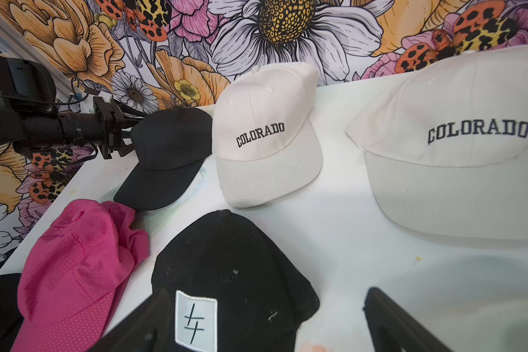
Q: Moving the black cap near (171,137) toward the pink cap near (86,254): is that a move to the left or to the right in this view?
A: left
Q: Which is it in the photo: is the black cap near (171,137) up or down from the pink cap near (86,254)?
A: up
